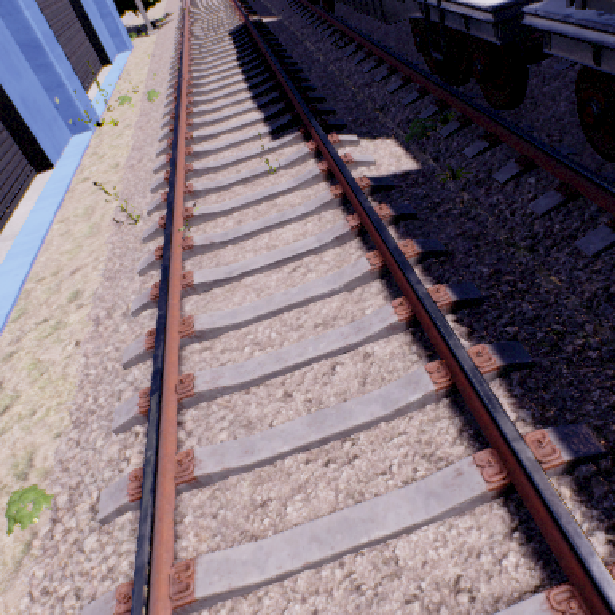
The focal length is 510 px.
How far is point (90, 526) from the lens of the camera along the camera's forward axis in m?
3.50

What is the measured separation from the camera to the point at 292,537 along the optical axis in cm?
286

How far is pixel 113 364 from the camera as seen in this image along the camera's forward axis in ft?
15.8

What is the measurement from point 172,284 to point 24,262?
10.8ft

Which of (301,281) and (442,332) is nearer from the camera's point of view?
(442,332)

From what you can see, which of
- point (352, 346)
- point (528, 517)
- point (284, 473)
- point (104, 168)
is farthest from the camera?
point (104, 168)

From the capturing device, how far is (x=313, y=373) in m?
3.91

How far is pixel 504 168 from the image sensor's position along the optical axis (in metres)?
5.35

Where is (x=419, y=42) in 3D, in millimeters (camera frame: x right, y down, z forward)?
(1639, -3814, 7261)

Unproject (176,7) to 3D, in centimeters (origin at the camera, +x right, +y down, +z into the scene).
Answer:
(-659, -1534, 2687)

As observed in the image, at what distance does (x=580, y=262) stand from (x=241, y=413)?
2.97m

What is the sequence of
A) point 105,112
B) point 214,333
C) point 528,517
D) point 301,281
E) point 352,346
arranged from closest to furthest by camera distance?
1. point 528,517
2. point 352,346
3. point 214,333
4. point 301,281
5. point 105,112

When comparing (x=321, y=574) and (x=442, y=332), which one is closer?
(x=321, y=574)

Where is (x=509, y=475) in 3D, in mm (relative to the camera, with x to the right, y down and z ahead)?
(1094, 908, 2660)

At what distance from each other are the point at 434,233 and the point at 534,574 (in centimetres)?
322

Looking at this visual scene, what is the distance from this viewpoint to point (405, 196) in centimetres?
559

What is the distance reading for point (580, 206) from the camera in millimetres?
4481

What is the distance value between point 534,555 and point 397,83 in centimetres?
771

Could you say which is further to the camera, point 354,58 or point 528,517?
point 354,58

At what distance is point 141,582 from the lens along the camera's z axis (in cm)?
268

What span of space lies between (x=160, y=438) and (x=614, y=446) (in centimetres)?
284

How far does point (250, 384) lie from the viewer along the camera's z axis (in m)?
3.99

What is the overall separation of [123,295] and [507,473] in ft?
14.5
